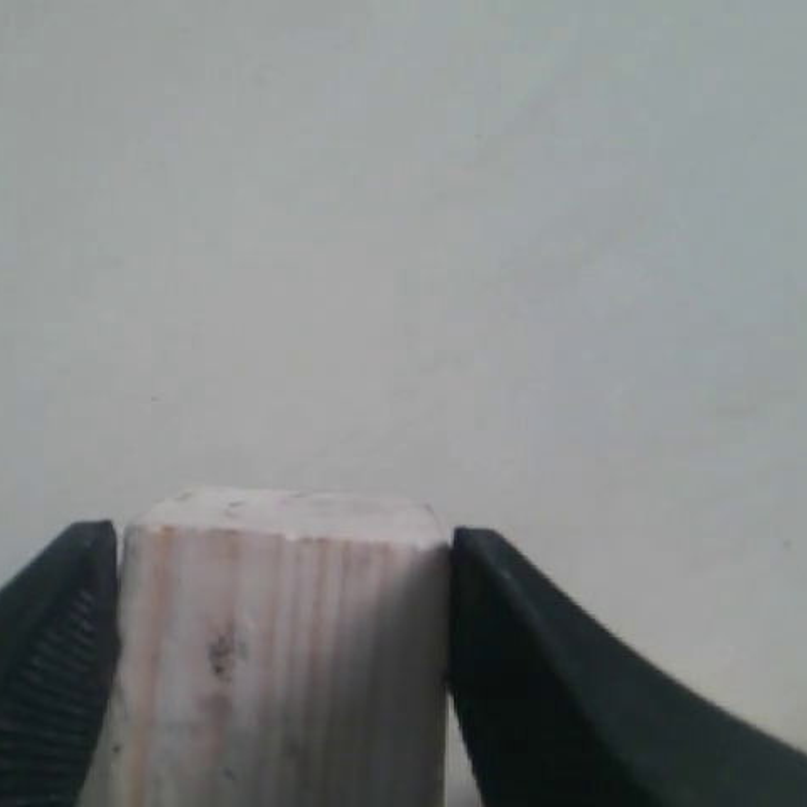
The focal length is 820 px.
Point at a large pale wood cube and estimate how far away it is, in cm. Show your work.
Pixel: (283, 614)
Opposite edges: (124, 647), (445, 652)
Size in the image = √((445 - 124)² + (652 - 647)²) = 321 px
Physical size ≈ 4.5 cm
Distance = focal length · physical size / size in the image = 820 · 4.5 / 321 = 11.5 cm
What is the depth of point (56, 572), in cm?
9.8
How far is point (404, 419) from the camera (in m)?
0.189
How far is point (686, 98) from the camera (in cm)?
17.8
